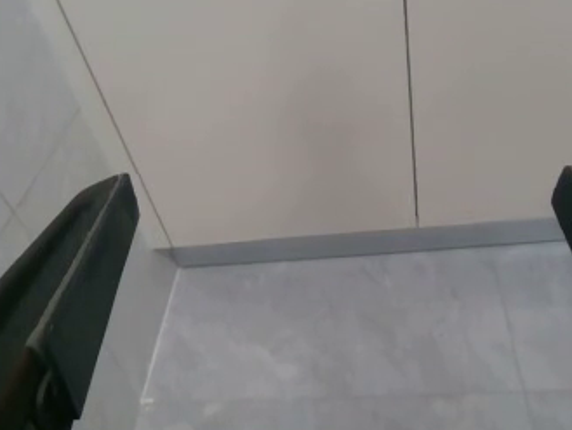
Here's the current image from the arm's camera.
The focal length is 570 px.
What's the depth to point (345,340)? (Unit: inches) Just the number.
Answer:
36.1
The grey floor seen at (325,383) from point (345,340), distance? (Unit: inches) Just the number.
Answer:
3.3
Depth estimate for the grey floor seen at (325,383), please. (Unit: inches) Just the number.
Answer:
34.0
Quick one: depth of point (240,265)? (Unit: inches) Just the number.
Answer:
42.3
